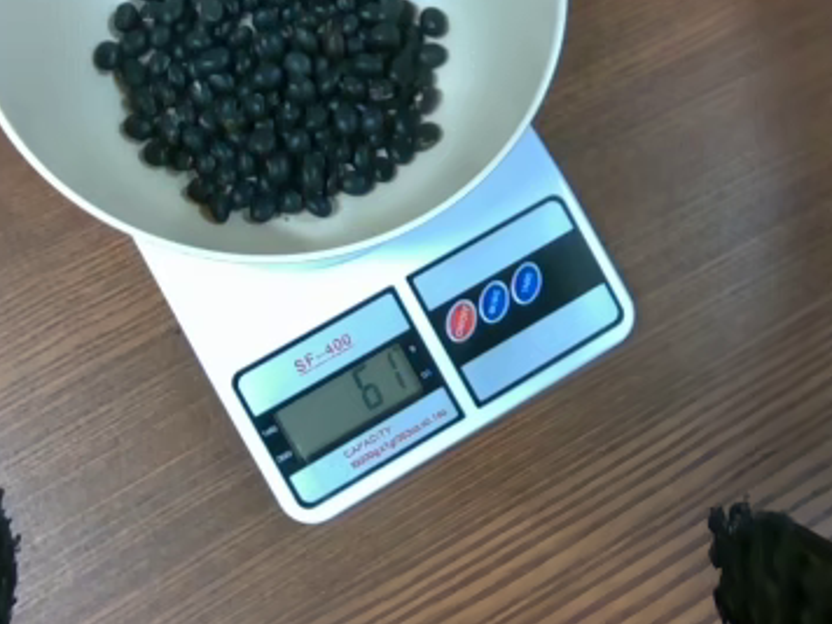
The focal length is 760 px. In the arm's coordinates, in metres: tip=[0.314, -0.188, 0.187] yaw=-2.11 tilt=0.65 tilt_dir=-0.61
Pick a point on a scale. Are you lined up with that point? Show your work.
Scale: pixel (569, 333)
Spot straight below the gripper: (352, 462)
Offset right in the image ≈ 0.082 m
Offset up in the image ≈ 0.049 m
Image right, in the arm's axes = (cos(yaw), sin(yaw)) = (cos(-2.11), sin(-2.11)) = (-0.513, -0.858)
Image up, in the arm's axes = (-sin(yaw), cos(yaw)) = (0.858, -0.513)
Move = offset right × image right + offset up × image up = 0.082 × (-0.513, -0.858) + 0.049 × (0.858, -0.513) = (0.000, -0.095) m
Goal = tip + move = (0.314, -0.188) + (0.000, -0.095) = (0.314, -0.283) m
Distance to move = √(0.000² + (-0.095)²) = 0.095 m
Lined up (within 0.02 m)? 0.095 ≥ 0.02, so no
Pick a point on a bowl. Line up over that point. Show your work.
Bowl: pixel (31, 111)
Spot straight below the gripper: (352, 462)
Offset right in the image ≈ -0.095 m
Offset up in the image ≈ 0.100 m
Image right, in the arm's axes = (cos(yaw), sin(yaw)) = (cos(-2.11), sin(-2.11)) = (-0.513, -0.858)
Image up, in the arm's axes = (-sin(yaw), cos(yaw)) = (0.858, -0.513)
Move = offset right × image right + offset up × image up = -0.095 × (-0.513, -0.858) + 0.100 × (0.858, -0.513) = (0.135, 0.030) m
Goal = tip + move = (0.314, -0.188) + (0.135, 0.030) = (0.449, -0.158) m
Distance to move = √(0.135² + 0.030²) = 0.138 m
Lined up before the move (within 0.02 m)? 0.138 ≥ 0.02, so no
